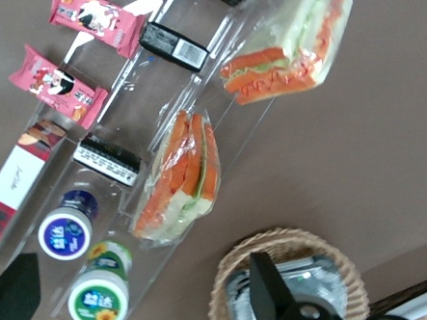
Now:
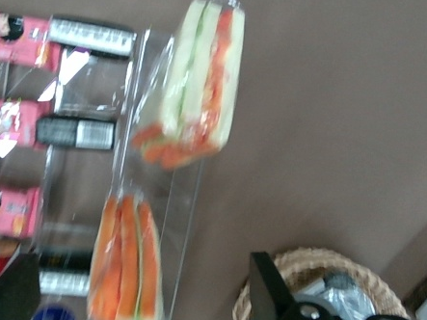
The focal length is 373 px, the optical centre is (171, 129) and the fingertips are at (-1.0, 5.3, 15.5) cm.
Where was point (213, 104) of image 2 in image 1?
[321, 50]
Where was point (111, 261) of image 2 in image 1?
[181, 153]
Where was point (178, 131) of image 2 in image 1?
[291, 59]
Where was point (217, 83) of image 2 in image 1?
[326, 38]
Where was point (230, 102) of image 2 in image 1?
[331, 57]
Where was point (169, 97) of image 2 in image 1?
[291, 32]
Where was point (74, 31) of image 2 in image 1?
out of view
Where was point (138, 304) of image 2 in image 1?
[201, 187]
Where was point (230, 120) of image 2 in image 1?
[327, 70]
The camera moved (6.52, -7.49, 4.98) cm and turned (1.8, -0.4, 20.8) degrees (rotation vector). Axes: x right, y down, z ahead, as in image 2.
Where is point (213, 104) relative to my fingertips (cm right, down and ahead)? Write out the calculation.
Match in image 1: (321, 50)
Lens distortion: small
Corrected for the turn = (321, 50) rotated by (-1.8, 0.4, -20.8) degrees = (287, 14)
Disparity in y = 14 - 104 = -90 px
Pixels from centre = 14 - 129 = -115 px
Depth = (focal length × move down - pixels from centre × move ahead) / disparity = (373 × (-7.49) - (-115) × 4.98) / (-90) = (-2793.77 - (-572.7)) / (-90) = -2221.07 / (-90) = 24.7 cm
Right of the camera = (x - centre x) × depth / focal length = (213 - 171) × 24.7 / 373 = 2.8 cm
Down from the camera = (y - centre y) × depth / focal length = (104 - 129) × 24.7 / 373 = -1.7 cm
From the fingertips = (right, down, depth) - fingertips = (2.8, -1.7, 24.7) - (-1.0, 5.3, 15.5) = (3.8, -7.0, 9.2) cm
Between the fingers? no
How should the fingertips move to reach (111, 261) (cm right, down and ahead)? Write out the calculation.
Match in image 1: (181, 153)
Lens distortion: small
Corrected for the turn = (181, 153) rotated by (-1.8, 0.4, -20.8) degrees = (194, 159)
Disparity in y = 159 - 261 = -102 px
Pixels from centre = 159 - 129 = 30 px
Depth = (focal length × move down - pixels from centre × move ahead) / disparity = (373 × (-7.49) - 30 × 4.98) / (-102) = (-2793.77 - 149.4) / (-102) = -2943.17 / (-102) = 28.9 cm
Right of the camera = (x - centre x) × depth / focal length = (111 - 171) × 28.9 / 373 = -4.6 cm
Down from the camera = (y - centre y) × depth / focal length = (261 - 129) × 28.9 / 373 = 10.2 cm
From the fingertips = (right, down, depth) - fingertips = (-4.6, 10.2, 28.9) - (-1.0, 5.3, 15.5) = (-3.6, 4.9, 13.4) cm
Between the fingers? no
